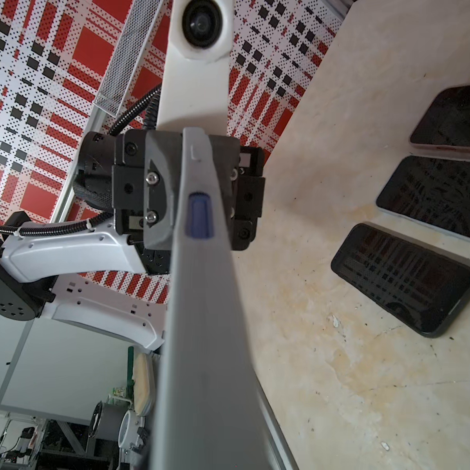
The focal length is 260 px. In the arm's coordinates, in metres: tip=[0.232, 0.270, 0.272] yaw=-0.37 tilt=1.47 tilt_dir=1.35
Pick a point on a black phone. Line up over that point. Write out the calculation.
Black phone: pixel (403, 276)
Spot straight below the gripper: right of the picture
Offset right in the picture ≈ 0.027 m (measured in the arm's xy plane; from this camera angle, the point appears left of the landing spot)
Offset up in the picture ≈ 0.154 m
Picture right, in the arm's axes = (cos(yaw), sin(yaw)) = (cos(-0.37), sin(-0.37)) = (0.932, -0.362)
Picture up, in the arm's axes = (-sin(yaw), cos(yaw)) = (0.362, 0.932)
Move = offset right * picture right + offset up * picture up = 0.027 * (0.932, -0.362) + 0.154 * (0.362, 0.932) = (0.081, 0.134) m
Goal = tip + move = (0.232, 0.270) + (0.081, 0.134) = (0.313, 0.404) m
Distance to move = sqrt(0.081^2 + 0.134^2) = 0.157 m
Lined up before moving (within 0.02 m)? 0.157 >= 0.02, so no
